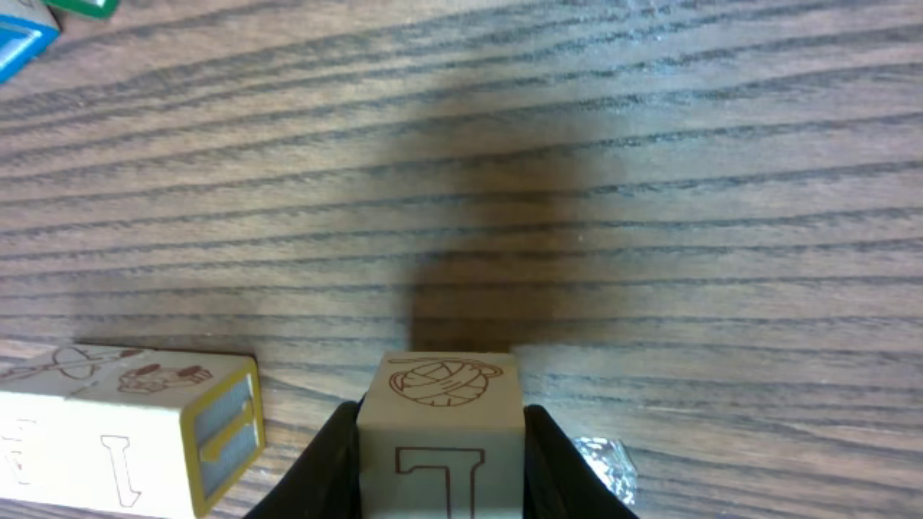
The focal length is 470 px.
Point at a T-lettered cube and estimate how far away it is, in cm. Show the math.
Location: (440, 415)
Edge pixels: (359, 436), (524, 436)
Apparent size = 524 - 359 = 165 px
Actual size ≈ 2.8 cm
Depth = focal length × actual size / apparent size = 470 × 2.8 / 165 = 8.0 cm
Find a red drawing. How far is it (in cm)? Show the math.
Location: (447, 382)
Edge pixels: (390, 382), (488, 382)
Apparent size = 488 - 390 = 98 px
Actual size ≈ 2.0 cm
Depth = focal length × actual size / apparent size = 470 × 2.0 / 98 = 9.6 cm
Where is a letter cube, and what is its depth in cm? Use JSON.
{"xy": [23, 30], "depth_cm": 11.4}
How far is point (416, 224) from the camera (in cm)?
11.5
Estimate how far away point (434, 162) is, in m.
0.112
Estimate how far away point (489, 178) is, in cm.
11.0
